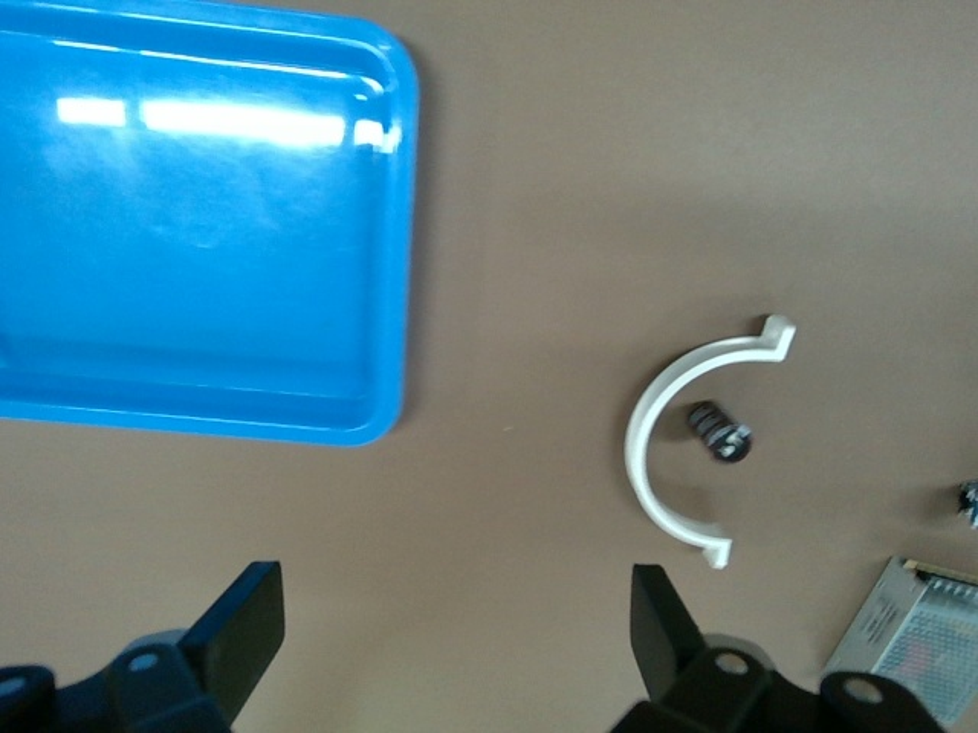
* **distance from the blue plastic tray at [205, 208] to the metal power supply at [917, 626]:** 0.617 m
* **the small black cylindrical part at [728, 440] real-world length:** 0.049 m
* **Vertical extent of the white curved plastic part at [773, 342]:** 0.029 m
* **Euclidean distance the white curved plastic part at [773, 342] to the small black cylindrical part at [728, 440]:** 0.074 m
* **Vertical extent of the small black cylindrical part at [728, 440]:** 0.050 m
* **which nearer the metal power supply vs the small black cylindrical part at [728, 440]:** The small black cylindrical part
